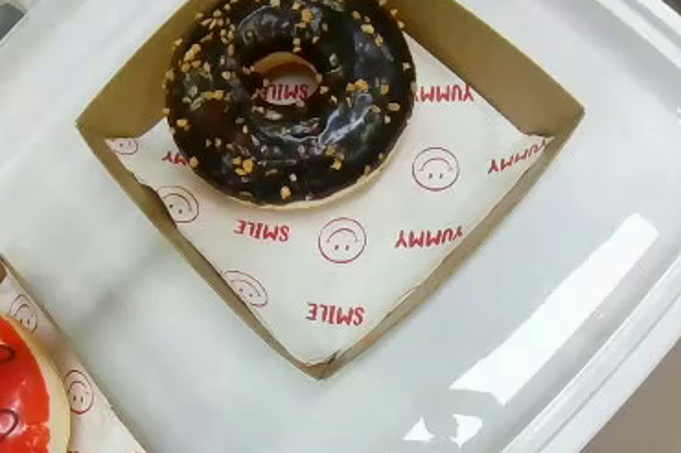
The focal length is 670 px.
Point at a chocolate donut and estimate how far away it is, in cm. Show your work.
Pixel: (262, 151)
Edge pixels: (166, 105), (413, 73)
Span in the image = sqrt((413 - 166)^2 + (105 - 73)^2) = 249 px
Physical span: about 9.5 cm
Distance = focal length * physical span / span in the image = 670 * 9.5 / 249 = 25.6 cm
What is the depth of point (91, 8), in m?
0.29
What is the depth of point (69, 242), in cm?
27.3
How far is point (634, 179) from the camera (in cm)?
22.2
